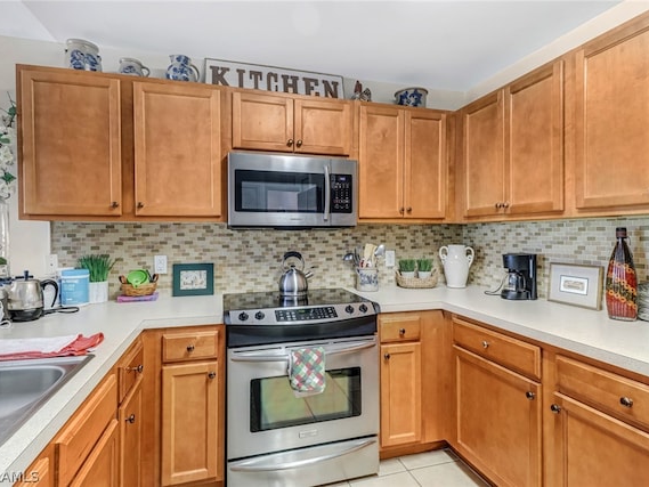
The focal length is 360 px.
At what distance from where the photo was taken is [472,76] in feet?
8.60

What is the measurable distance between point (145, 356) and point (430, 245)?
2066 mm

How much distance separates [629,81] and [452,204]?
3.80 ft

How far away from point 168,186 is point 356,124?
1173 millimetres

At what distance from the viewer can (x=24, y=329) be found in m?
1.48

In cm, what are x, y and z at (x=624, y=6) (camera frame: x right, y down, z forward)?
(143, -113, 174)

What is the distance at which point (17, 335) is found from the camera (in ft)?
4.53

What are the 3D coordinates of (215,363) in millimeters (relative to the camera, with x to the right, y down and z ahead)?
(-536, 586, 1774)

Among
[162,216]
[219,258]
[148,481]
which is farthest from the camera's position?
[219,258]

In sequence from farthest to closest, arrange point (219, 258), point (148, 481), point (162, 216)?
point (219, 258)
point (162, 216)
point (148, 481)

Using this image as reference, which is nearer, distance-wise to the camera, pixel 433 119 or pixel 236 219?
pixel 236 219

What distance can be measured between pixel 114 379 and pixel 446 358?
1.68 metres

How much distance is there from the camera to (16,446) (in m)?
0.70

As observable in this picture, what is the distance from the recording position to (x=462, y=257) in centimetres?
254

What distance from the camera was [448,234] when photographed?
286 cm

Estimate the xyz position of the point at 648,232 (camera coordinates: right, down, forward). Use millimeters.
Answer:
(1474, -52, 1657)

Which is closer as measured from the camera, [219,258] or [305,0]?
[305,0]

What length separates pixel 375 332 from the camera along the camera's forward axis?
1984 mm

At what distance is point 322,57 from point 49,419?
2.24 metres

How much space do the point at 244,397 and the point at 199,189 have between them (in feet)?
3.67

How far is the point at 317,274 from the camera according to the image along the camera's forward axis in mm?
2545

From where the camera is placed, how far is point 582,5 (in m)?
1.78
